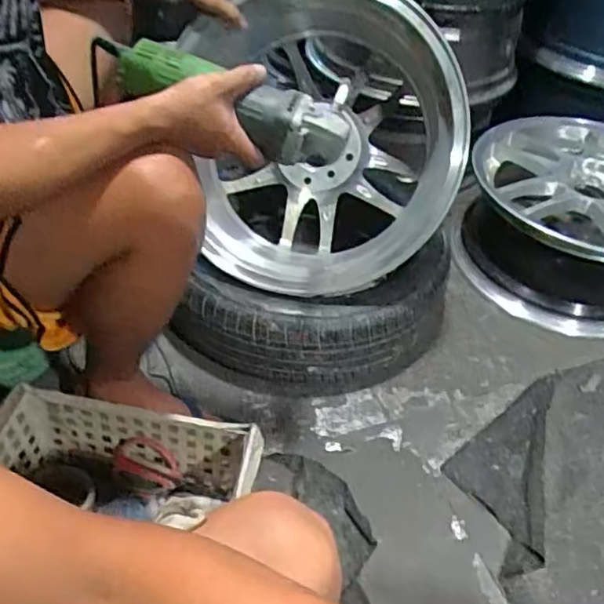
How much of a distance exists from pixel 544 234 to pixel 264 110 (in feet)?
2.11

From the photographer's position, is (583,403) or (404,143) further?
(404,143)

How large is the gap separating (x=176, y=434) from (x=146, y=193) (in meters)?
0.35

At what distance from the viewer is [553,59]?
150.6cm

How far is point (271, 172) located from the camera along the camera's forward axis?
108.2cm

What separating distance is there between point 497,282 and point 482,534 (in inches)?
20.35

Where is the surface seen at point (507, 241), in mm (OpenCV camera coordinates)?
(377, -110, 1145)

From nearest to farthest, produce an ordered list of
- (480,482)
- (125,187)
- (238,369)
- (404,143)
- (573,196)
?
1. (125,187)
2. (480,482)
3. (238,369)
4. (573,196)
5. (404,143)

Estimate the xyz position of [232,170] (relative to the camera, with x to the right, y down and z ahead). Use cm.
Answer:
(-12.6, -23.9, 113.7)

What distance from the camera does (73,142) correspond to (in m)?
0.56

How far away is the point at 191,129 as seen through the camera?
61.1cm

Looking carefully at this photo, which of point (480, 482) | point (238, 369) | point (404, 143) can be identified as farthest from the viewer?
point (404, 143)

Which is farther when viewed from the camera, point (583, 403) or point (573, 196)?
point (573, 196)

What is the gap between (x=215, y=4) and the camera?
0.87 m

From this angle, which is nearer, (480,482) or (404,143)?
(480,482)

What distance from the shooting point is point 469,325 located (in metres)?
1.14

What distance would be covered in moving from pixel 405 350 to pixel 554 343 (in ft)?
0.99

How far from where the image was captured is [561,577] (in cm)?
80.8

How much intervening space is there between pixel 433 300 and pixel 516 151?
1.478 feet

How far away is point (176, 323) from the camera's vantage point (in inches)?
40.08

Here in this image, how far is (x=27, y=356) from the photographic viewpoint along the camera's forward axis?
952 millimetres

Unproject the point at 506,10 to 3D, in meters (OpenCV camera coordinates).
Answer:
(0.424, -0.605, 1.298)

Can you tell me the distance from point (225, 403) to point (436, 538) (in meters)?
0.37
